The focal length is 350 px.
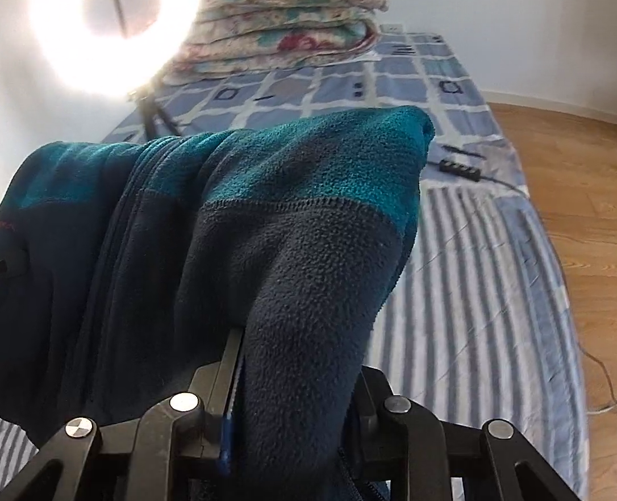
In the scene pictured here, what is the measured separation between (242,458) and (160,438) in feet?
0.068

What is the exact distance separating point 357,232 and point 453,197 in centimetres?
40.2

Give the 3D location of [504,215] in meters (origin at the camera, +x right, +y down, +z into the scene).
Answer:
(0.262, -0.044, 0.406)

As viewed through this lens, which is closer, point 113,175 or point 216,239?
point 216,239

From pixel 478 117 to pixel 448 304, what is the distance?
18.45 inches

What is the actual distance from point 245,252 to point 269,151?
0.133 ft

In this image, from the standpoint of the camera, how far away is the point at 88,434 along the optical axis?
0.188ft

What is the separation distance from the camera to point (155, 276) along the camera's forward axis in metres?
0.139

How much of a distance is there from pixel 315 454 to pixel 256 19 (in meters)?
1.029

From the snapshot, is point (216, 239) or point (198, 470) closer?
point (198, 470)

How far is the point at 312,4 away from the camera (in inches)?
29.43

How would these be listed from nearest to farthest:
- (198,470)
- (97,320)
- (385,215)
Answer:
(198,470)
(385,215)
(97,320)

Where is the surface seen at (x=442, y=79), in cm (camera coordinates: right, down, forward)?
(34.9, -42.9, 75.8)

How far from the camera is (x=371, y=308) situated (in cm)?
8.5

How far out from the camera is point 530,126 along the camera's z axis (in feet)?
3.702

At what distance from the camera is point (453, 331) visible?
312 millimetres

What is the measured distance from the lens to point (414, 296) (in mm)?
347

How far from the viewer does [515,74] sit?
116.0cm

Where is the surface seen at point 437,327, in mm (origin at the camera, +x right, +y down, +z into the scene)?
(127, 75, 318)

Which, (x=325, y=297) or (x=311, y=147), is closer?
(x=325, y=297)

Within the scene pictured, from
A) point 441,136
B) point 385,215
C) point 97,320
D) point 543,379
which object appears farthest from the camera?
point 441,136

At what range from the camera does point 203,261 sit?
11.8 cm

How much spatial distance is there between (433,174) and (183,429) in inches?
19.55
